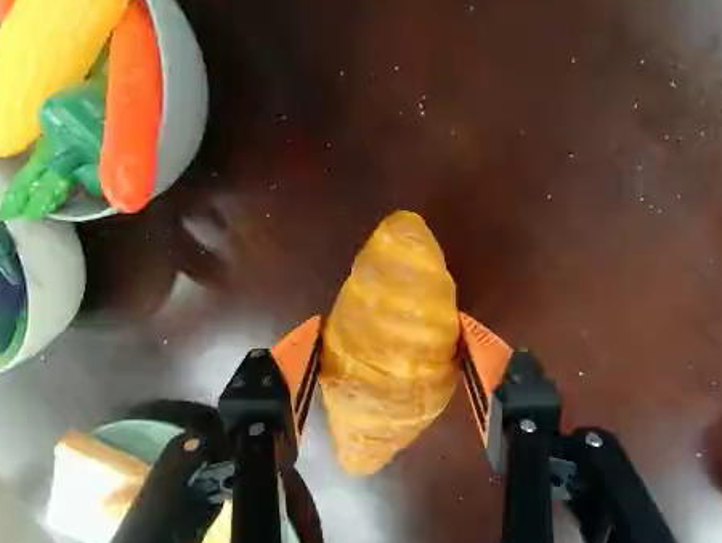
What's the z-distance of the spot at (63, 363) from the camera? 38.6 centimetres
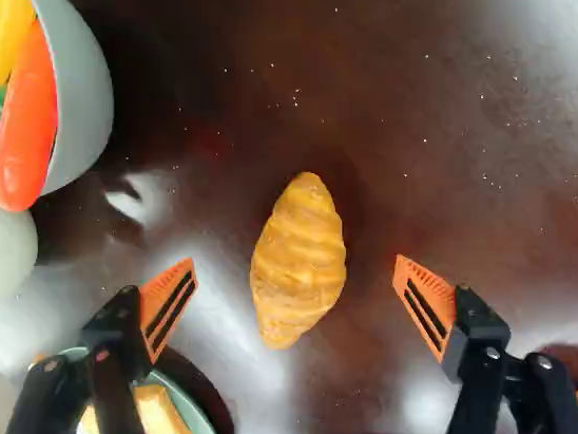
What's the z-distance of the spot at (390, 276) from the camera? 19.3 centimetres
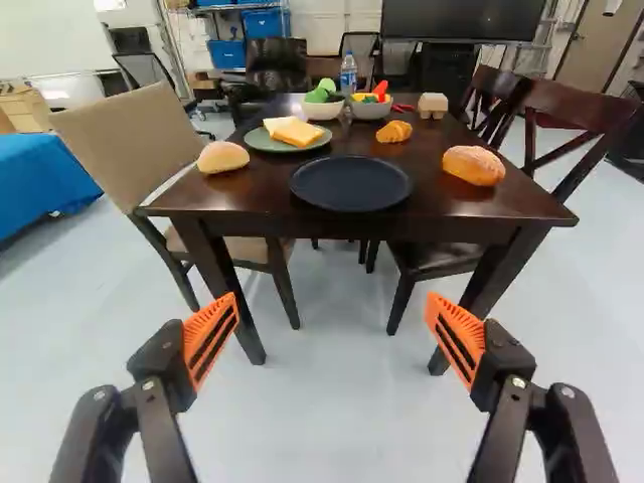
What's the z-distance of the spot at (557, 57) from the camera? 336.3 centimetres
